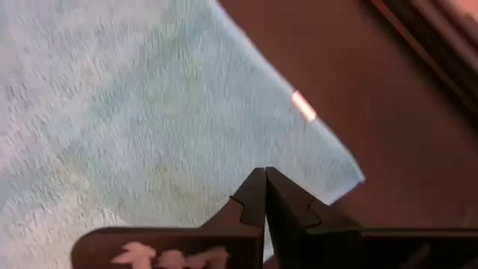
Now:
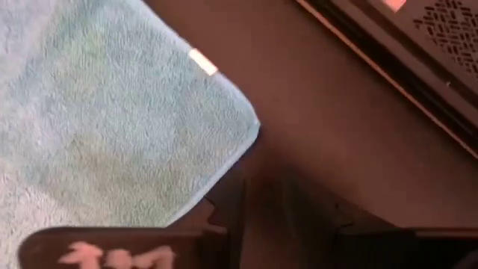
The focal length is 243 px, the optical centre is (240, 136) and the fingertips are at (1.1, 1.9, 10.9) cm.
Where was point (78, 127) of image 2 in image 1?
[163, 153]
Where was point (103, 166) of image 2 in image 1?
[186, 196]
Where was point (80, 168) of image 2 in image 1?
[161, 196]
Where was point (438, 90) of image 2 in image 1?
out of view
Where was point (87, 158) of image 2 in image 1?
[170, 186]
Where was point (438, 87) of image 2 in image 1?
out of view
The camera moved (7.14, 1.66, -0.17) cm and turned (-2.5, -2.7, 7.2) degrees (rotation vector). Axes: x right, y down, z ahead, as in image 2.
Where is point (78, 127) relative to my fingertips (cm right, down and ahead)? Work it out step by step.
Match in image 1: (163, 153)
Lens distortion: small
Corrected for the turn = (163, 153) rotated by (2.5, 2.7, -7.2) degrees = (178, 151)
Parallax in x = 178 - 78 = 100 px
Pixels from centre = 178 - 240 = -62 px
Depth = (focal length × move right - pixels from centre × move ahead) / parallax = (243 × 7.14 - (-62) × (-0.17)) / 100 = (1735.02 - 10.54) / 100 = 1724.48 / 100 = 17.2 cm
Right of the camera ≈ -11.6 cm
Down from the camera ≈ -0.6 cm
Offset = (right, down, depth) - fingertips = (-11.6, -0.6, 17.2) - (1.1, 1.9, 10.9) = (-12.7, -2.5, 6.3) cm
Is that point where the fingertips would close? no
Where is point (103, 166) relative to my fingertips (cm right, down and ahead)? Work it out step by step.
Match in image 1: (186, 196)
Lens distortion: small
Corrected for the turn = (186, 196) rotated by (2.5, 2.7, -7.2) degrees = (205, 190)
Parallax in x = 205 - 103 = 102 px
Pixels from centre = 205 - 240 = -35 px
Depth = (focal length × move right - pixels from centre × move ahead) / parallax = (243 × 7.14 - (-35) × (-0.17)) / 102 = (1735.02 - 5.95) / 102 = 1729.07 / 102 = 17.0 cm
Right of the camera = (x - centre x) × depth / focal length = (103 - 240) × 17.0 / 243 = -9.6 cm
Down from the camera = (y - centre y) × depth / focal length = (166 - 136) × 17.0 / 243 = 2.1 cm
Offset = (right, down, depth) - fingertips = (-9.6, 2.1, 17.0) - (1.1, 1.9, 10.9) = (-10.7, 0.2, 6.1) cm
Is that point where the fingertips would close? no
